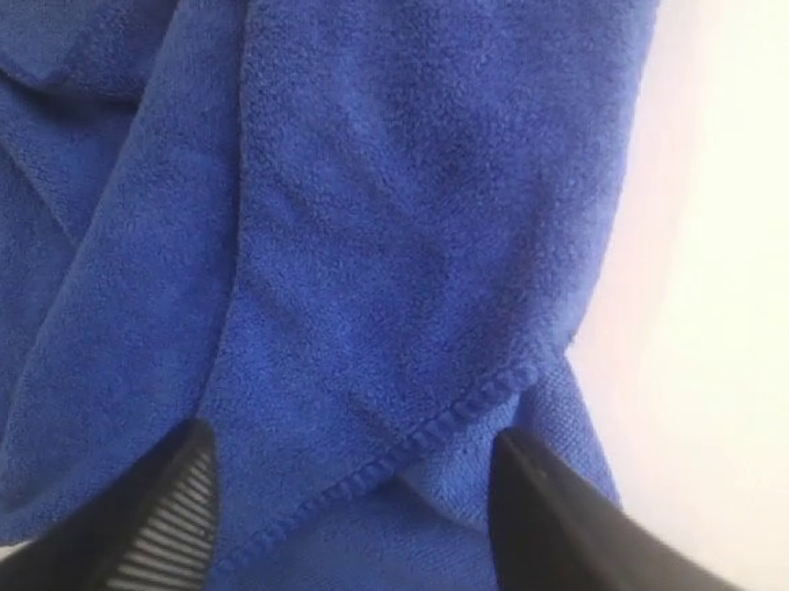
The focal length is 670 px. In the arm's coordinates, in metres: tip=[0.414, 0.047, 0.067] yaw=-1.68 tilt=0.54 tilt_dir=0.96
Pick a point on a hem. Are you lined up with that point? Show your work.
Hem: pixel (463, 415)
Going straight down, the gripper lands at: (431, 420)
Error right in the image ≈ 0.008 m
Error up in the image ≈ 0.002 m
Image right, in the arm's axes = (cos(yaw), sin(yaw)) = (cos(-1.68), sin(-1.68)) = (-0.109, -0.994)
Image up, in the arm's axes = (-sin(yaw), cos(yaw)) = (0.994, -0.109)
Move = error right × image right + error up × image up = 0.008 × (-0.109, -0.994) + 0.002 × (0.994, -0.109) = (0.001, -0.008) m
Goal = tip + move = (0.414, 0.047) + (0.001, -0.008) = (0.415, 0.039) m
Length of the move = √(0.001² + (-0.008)²) = 0.008 m
Lined up (within 0.02 m)? 0.008 < 0.02, so yes
